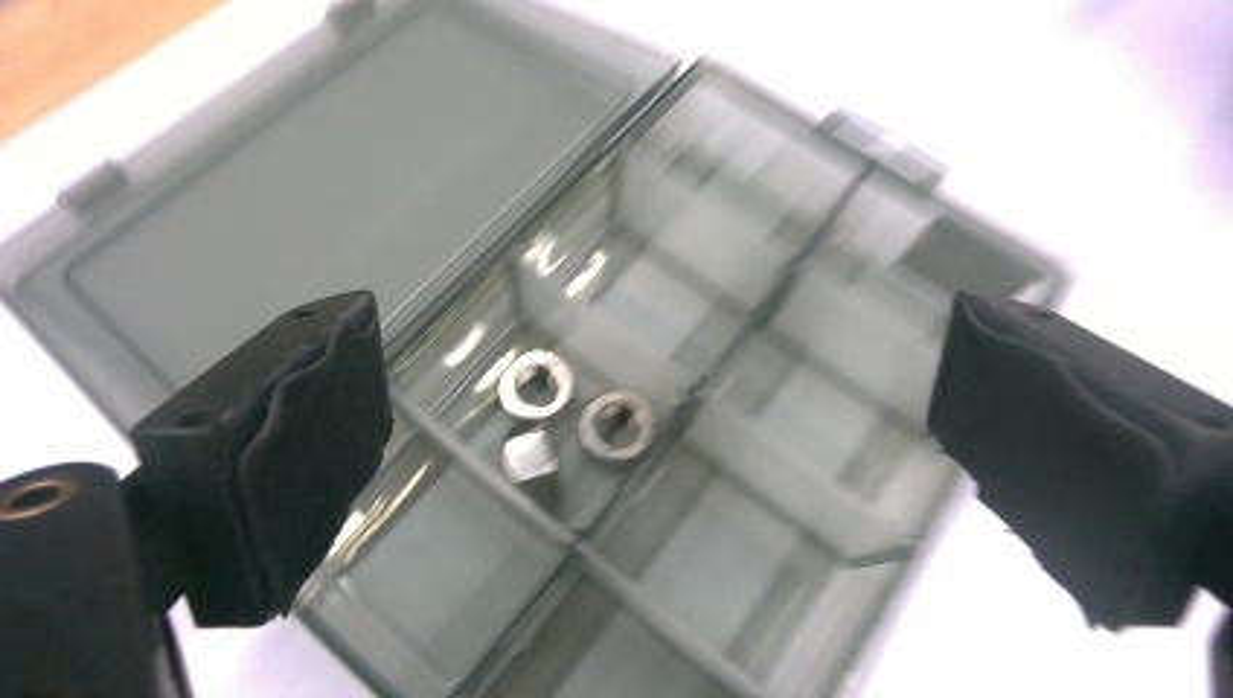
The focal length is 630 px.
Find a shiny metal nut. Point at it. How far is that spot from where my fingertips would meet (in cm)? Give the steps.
Where the fingertips would meet: at (674, 385), depth ~ 11.2 cm
Shiny metal nut: at (536, 379), depth ~ 19.6 cm
Ahead = object depth - fingertip depth = 19.6 - 11.2 = 8.4 cm
Right of the fingertips ~ -3.5 cm
Down from the fingertips ~ 0.3 cm
Total distance = sqrt(ahead**2 + right**2 + down**2) = sqrt(8.4**2 + (-3.5)**2 + 0.3**2) = 9.1 cm
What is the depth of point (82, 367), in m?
0.189
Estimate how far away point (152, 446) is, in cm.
6.1
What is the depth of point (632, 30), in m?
0.267
